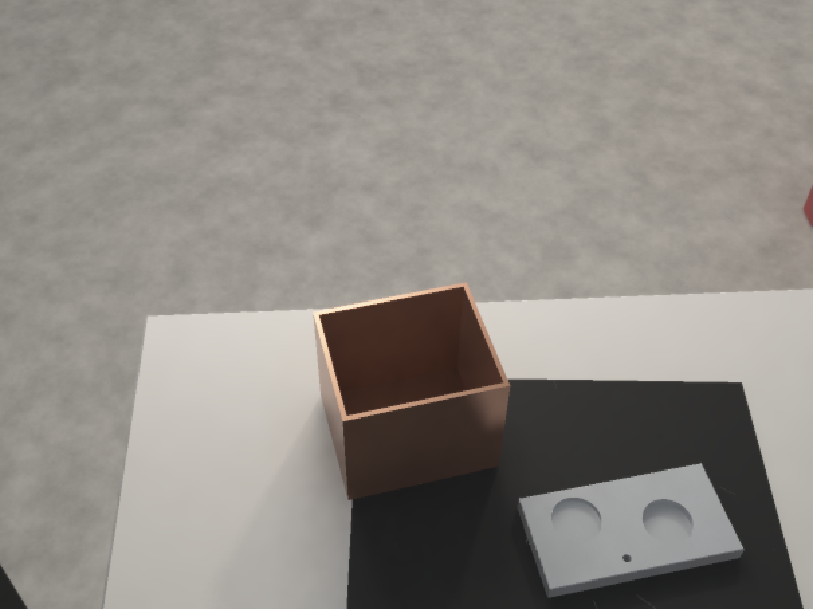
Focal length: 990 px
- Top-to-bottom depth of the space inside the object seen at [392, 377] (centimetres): 8
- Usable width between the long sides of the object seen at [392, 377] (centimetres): 7
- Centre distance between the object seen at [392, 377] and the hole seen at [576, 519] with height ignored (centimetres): 12
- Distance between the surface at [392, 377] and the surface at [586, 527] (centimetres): 16
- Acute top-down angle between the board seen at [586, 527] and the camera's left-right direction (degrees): 13
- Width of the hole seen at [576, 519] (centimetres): 3
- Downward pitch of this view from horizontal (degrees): 49
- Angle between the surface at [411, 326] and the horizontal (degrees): 90
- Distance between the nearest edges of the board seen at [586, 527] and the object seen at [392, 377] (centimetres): 3
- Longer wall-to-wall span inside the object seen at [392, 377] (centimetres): 9
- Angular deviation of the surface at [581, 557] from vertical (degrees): 90
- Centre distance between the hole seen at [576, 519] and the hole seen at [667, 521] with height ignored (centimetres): 5
